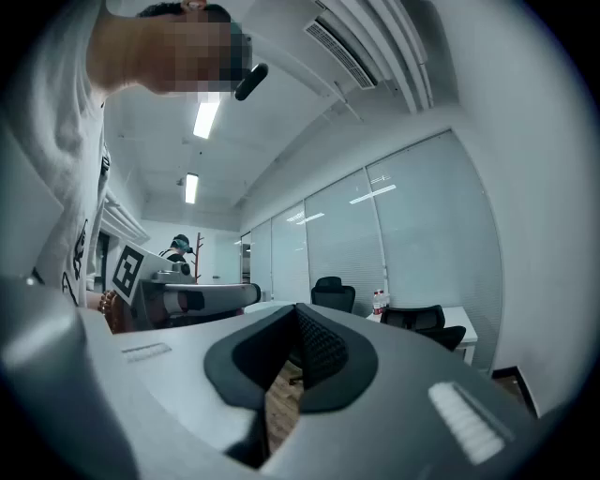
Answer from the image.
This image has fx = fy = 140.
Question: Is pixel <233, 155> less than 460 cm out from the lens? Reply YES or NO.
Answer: YES

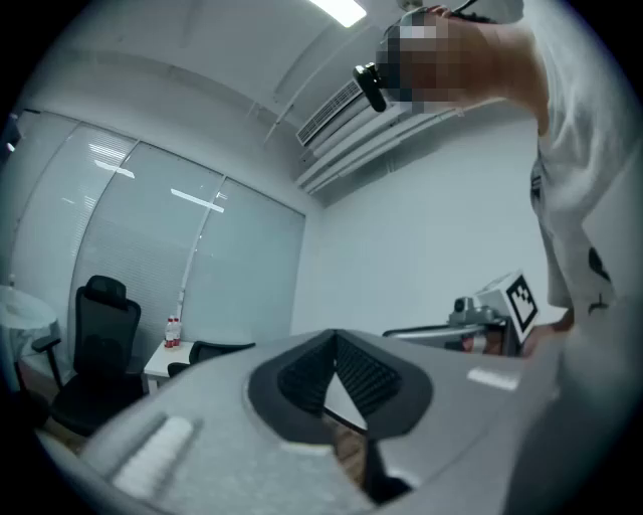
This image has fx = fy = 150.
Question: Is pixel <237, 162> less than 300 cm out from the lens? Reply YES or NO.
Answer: YES

